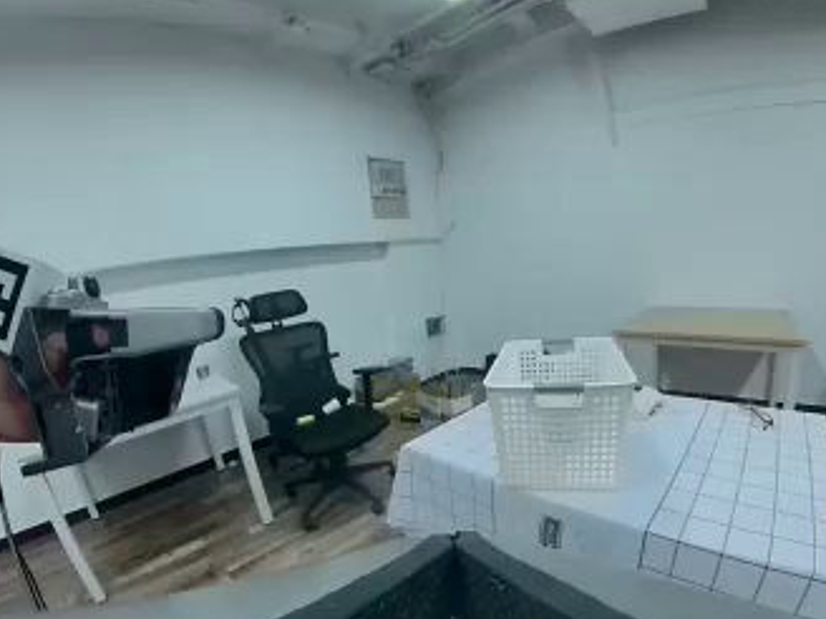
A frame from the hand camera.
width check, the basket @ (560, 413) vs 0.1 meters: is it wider yes
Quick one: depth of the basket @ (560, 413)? roughly 0.619 meters
